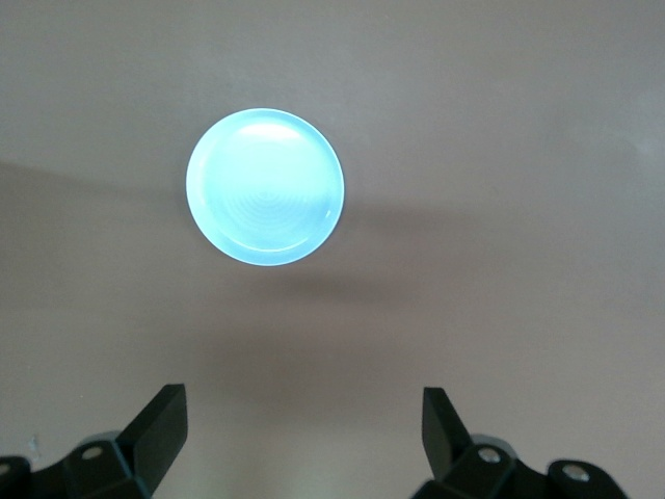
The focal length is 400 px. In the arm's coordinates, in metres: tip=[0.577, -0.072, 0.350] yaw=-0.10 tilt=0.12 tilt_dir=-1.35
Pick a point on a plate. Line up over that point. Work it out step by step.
Plate: at (265, 187)
Where the gripper would land: (312, 236)
Error right in the picture ≈ -0.056 m
Error up in the picture ≈ 0.061 m
Picture right, in the arm's axes = (cos(yaw), sin(yaw)) = (cos(-0.10), sin(-0.10)) = (0.995, -0.100)
Picture up, in the arm's axes = (-sin(yaw), cos(yaw)) = (0.100, 0.995)
Move = error right * picture right + error up * picture up = -0.056 * (0.995, -0.100) + 0.061 * (0.100, 0.995) = (-0.050, 0.066) m
Target = tip + move = (0.577, -0.072) + (-0.050, 0.066) = (0.527, -0.006) m
Distance to move = sqrt((-0.050)^2 + 0.066^2) = 0.083 m
Lined up before moving (within 0.02 m)? 0.083 >= 0.02, so no
